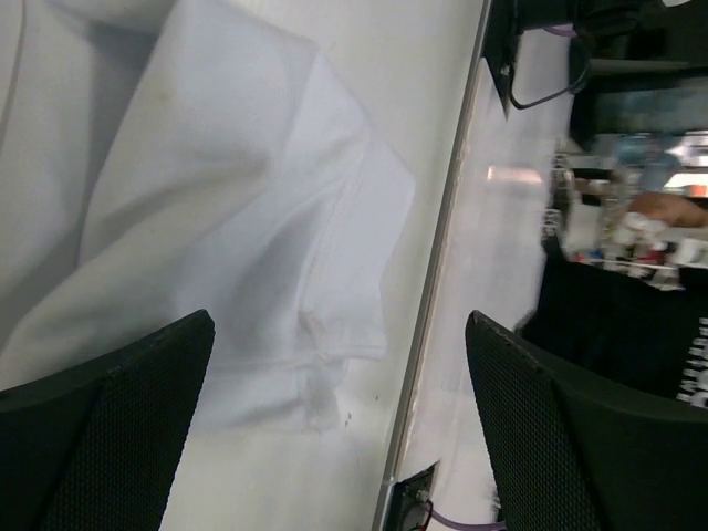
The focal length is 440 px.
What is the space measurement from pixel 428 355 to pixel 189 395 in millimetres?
306

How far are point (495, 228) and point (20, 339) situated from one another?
0.517 m

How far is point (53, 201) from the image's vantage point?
131mm

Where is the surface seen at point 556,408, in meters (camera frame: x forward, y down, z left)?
(0.081, 0.026, -0.038)

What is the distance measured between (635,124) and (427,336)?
148.79 inches

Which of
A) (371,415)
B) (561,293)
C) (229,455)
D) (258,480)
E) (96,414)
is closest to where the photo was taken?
(96,414)

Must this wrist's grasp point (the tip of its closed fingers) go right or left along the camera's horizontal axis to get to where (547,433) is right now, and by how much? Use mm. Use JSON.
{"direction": "right", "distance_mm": 44}

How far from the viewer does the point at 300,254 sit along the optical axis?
0.193m

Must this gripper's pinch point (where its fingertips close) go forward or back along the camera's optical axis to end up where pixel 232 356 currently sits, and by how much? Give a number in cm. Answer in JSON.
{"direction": "forward", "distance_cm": 2.9}

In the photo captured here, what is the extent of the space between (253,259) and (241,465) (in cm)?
11.4

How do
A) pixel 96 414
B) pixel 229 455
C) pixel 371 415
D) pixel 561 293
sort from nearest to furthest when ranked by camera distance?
pixel 96 414, pixel 229 455, pixel 371 415, pixel 561 293

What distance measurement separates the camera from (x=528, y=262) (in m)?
0.770

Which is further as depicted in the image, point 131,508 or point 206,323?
point 206,323

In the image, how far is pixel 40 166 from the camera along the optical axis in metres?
0.127

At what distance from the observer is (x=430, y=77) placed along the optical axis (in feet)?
1.137

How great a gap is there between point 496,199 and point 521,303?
0.991 ft

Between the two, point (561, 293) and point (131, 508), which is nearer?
point (131, 508)

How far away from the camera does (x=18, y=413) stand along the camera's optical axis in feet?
0.211

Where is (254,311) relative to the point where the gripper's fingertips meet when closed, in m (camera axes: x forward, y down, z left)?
(0.031, 0.001, 0.035)

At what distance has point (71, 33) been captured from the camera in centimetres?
13.0

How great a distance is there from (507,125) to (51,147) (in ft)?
1.681

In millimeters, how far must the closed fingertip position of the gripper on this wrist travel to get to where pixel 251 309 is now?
47

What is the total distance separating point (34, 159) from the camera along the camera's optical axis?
0.126 metres

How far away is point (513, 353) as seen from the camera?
4.11 inches

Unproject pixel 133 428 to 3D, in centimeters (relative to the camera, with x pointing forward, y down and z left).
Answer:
(9.6, 3.5, 4.9)

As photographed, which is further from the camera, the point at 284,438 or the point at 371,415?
the point at 371,415

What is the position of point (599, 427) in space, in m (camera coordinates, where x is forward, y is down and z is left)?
(0.067, 0.025, -0.038)
